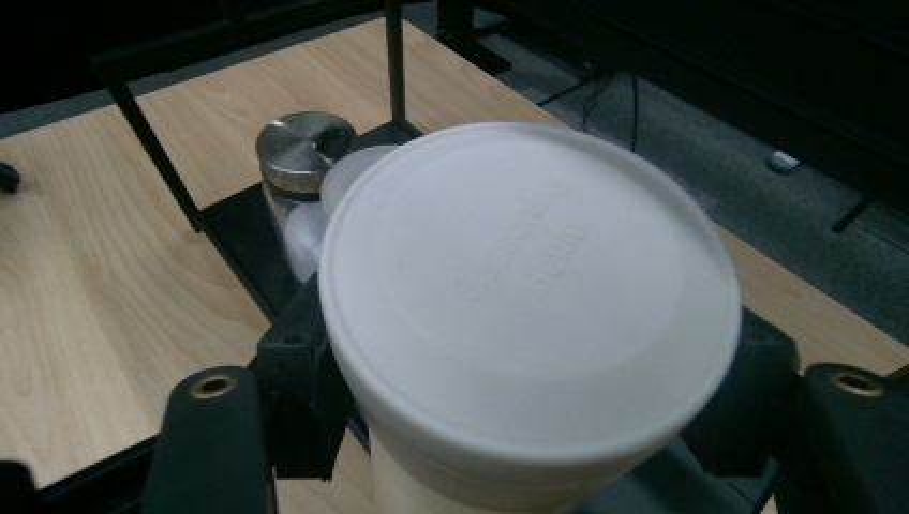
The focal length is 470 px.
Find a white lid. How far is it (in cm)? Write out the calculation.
Pixel: (528, 285)
Endpoints: (327, 316), (734, 271)
Size in the image = √((734 − 327)² + (316 − 271)²) = 409 px
True size ≈ 6.3 cm
Depth = focal length × true size / size in the image = 470 × 6.3 / 409 = 7.2 cm
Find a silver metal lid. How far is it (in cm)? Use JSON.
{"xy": [305, 140], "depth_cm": 23.7}
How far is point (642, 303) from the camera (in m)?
0.07
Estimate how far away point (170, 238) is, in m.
0.34
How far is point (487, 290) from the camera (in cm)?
7.0
